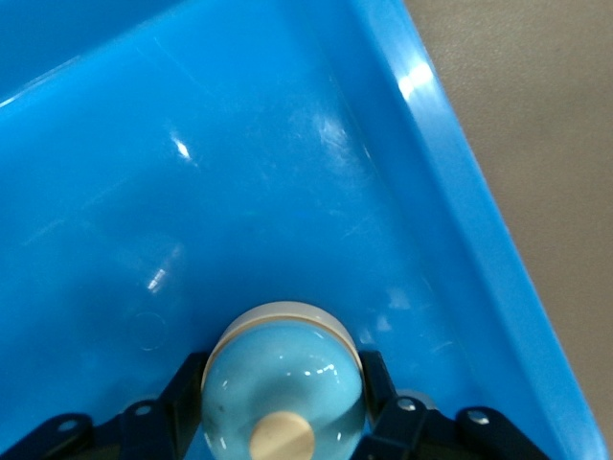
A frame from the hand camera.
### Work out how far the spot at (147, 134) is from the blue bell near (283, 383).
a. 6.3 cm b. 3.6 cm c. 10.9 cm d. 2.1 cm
c.

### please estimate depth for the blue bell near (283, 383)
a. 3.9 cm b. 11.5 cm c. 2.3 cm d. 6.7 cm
b.

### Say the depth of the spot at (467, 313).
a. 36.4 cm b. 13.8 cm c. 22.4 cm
b.

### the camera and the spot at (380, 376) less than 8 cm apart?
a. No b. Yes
a.

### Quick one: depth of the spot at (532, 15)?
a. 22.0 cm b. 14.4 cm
b.

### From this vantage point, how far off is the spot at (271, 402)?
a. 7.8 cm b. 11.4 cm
b.

